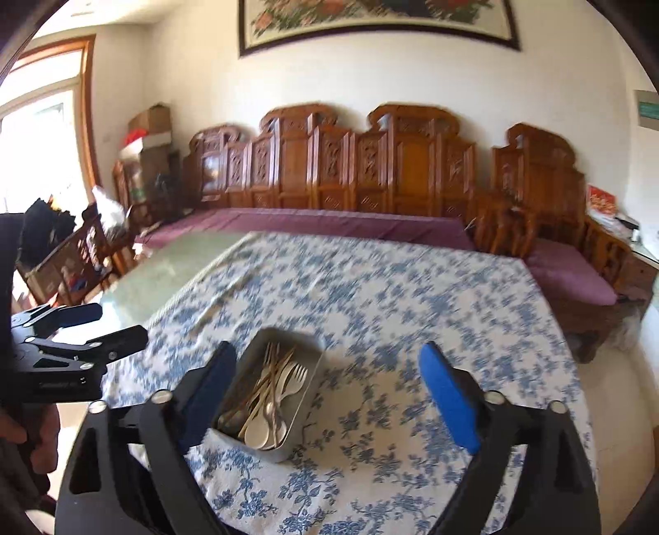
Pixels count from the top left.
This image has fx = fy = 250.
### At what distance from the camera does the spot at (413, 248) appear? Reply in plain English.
About 759 mm.

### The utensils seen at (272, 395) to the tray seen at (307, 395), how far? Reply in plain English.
Around 61 mm, point to point.

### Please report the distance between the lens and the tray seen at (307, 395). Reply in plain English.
Around 324 mm.

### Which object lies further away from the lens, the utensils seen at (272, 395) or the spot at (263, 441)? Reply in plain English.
the utensils seen at (272, 395)

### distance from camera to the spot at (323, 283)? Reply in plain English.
Approximately 624 mm.

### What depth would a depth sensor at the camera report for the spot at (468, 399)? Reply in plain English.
It's about 72 mm away.

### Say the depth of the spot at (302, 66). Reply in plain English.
It's 1165 mm away.

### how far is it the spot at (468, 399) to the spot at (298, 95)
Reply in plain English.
Roughly 1708 mm in a straight line.

